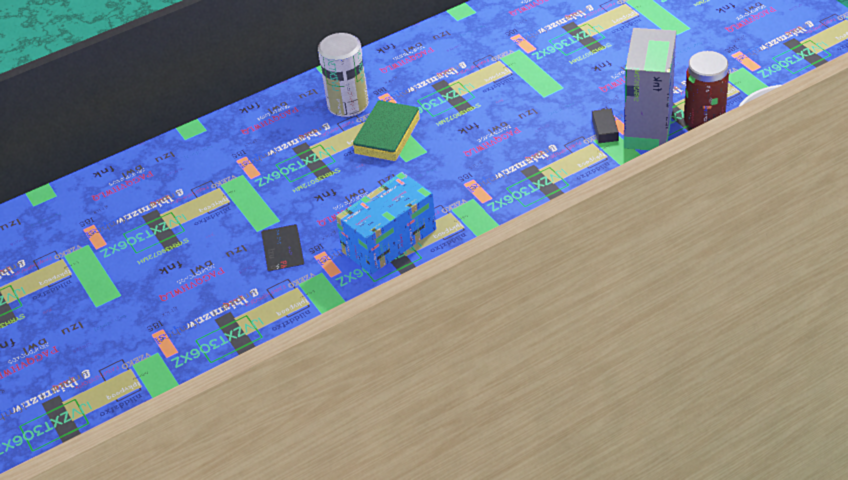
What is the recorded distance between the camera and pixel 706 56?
2.12 m

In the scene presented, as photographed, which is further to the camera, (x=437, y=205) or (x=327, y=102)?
(x=327, y=102)

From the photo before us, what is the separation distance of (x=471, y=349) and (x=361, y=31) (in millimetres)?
1183

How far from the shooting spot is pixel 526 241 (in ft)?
4.73

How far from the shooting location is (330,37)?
87.01 inches

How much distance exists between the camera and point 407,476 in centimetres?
157.5

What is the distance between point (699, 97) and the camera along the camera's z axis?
211.8 centimetres

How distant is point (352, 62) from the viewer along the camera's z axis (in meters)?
2.19

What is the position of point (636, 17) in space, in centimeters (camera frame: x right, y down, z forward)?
(35.5, -37.2, 238.3)

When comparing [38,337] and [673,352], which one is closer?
[673,352]

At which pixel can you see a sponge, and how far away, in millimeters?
(386, 130), 2193 millimeters

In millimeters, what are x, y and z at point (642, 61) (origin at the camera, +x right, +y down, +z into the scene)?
(315, -258, 2056)

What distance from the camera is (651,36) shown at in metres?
2.10

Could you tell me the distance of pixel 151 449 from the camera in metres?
1.32

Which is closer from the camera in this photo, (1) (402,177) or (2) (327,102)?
(1) (402,177)

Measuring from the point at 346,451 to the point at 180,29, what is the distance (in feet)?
3.55

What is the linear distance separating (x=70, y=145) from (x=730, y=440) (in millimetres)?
1174

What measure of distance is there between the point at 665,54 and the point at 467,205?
36.1 cm
